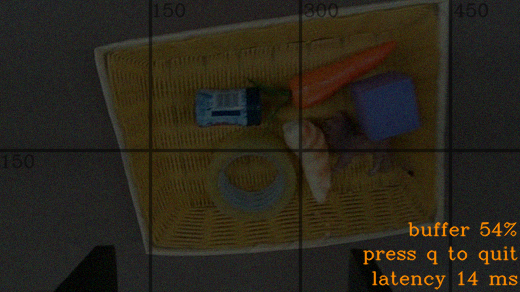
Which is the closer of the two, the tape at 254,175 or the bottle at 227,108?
The bottle
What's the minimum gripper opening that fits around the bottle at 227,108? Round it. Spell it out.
Four centimetres
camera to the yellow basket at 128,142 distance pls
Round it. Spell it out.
Forty-eight centimetres
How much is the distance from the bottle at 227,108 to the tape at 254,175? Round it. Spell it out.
Twelve centimetres
